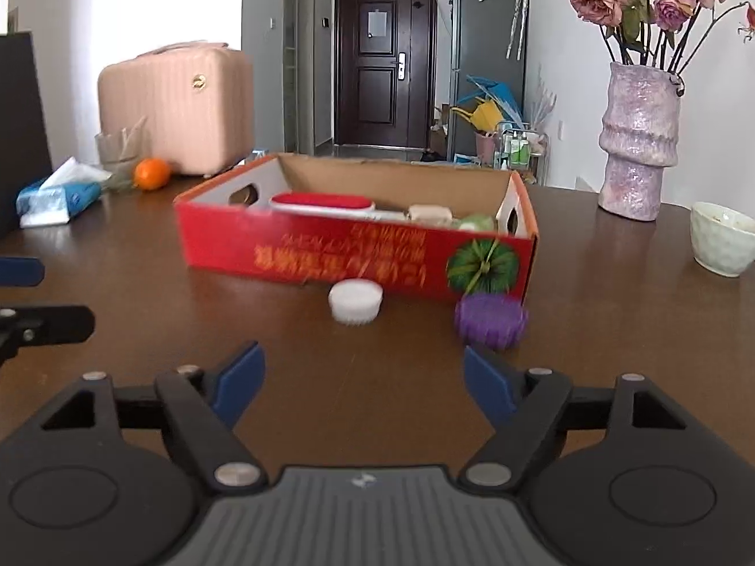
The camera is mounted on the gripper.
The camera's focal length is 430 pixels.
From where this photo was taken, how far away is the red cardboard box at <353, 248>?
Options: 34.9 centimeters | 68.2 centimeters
34.9 centimeters
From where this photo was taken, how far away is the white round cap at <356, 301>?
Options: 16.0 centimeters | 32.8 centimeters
32.8 centimeters
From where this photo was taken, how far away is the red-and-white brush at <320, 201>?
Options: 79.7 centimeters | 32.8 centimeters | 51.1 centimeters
51.1 centimeters
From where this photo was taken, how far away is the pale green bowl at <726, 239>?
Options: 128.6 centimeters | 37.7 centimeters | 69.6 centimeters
37.7 centimeters
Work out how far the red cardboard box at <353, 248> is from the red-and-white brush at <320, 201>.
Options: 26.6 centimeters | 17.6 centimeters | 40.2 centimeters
17.6 centimeters
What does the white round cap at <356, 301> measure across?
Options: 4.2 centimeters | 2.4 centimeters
4.2 centimeters
